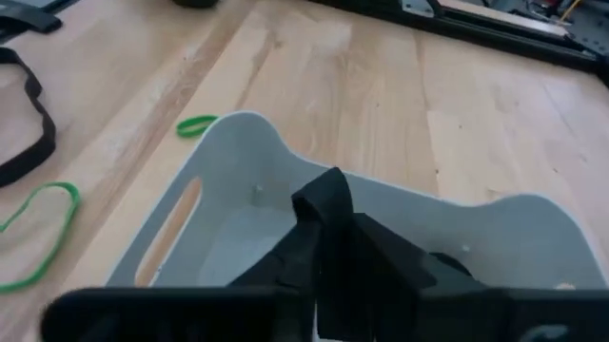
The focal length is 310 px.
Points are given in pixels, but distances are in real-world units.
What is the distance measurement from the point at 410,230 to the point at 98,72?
0.30m

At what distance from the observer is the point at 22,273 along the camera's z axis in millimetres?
168

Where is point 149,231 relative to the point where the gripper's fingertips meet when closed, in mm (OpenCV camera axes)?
(-72, 4, 10)

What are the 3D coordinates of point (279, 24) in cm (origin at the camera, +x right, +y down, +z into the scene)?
(-3.5, -19.5, 40.1)

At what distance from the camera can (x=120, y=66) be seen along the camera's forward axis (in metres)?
0.29

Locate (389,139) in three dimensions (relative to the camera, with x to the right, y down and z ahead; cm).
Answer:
(8.0, -3.2, 29.4)

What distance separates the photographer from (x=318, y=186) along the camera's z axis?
105 mm

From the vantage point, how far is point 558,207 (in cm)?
15.6

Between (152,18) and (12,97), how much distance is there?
17.3 centimetres

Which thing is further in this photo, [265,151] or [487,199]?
[487,199]

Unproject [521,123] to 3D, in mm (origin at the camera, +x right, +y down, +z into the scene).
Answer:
(251, -58, 355)

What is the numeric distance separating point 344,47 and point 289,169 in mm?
269

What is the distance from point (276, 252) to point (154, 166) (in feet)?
0.61

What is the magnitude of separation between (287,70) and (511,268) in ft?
0.89

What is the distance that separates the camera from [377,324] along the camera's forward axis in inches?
3.20

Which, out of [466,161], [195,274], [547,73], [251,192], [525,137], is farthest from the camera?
[547,73]

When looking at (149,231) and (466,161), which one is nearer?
(149,231)

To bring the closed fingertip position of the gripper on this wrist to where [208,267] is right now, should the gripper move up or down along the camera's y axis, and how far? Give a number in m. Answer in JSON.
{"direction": "down", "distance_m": 0.038}

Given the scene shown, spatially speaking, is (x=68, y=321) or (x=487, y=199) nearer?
(x=68, y=321)

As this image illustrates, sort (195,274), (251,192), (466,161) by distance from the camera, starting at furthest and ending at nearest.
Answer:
(466,161) > (251,192) > (195,274)

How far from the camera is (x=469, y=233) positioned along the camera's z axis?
0.621ft

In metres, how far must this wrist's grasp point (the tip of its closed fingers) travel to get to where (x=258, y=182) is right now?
0.10

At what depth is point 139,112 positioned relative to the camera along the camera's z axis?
0.848 feet

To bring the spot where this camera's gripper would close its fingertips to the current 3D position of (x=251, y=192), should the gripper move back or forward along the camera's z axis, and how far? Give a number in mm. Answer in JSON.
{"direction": "forward", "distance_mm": 92}

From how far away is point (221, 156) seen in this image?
161 millimetres

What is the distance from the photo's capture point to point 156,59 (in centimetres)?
30.9

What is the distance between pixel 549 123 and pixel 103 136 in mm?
466
